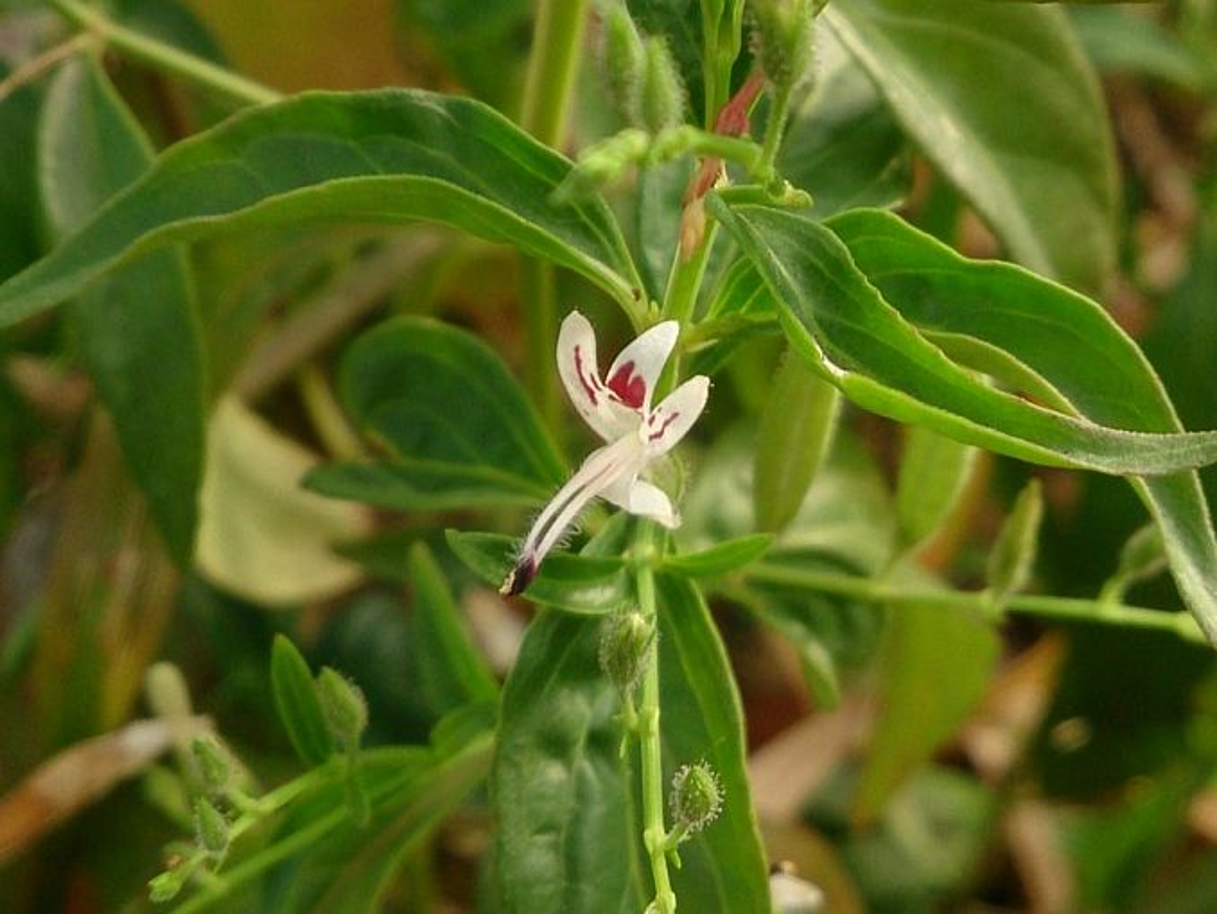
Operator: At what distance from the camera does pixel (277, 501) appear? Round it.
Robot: About 0.25 meters from the camera.
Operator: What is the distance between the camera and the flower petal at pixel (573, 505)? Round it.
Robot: The camera is 0.15 meters from the flower petal at pixel (573, 505).
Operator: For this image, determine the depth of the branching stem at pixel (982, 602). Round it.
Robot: The camera is 0.19 meters from the branching stem at pixel (982, 602).
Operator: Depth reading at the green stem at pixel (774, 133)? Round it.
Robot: It's roughly 0.14 meters from the lens.
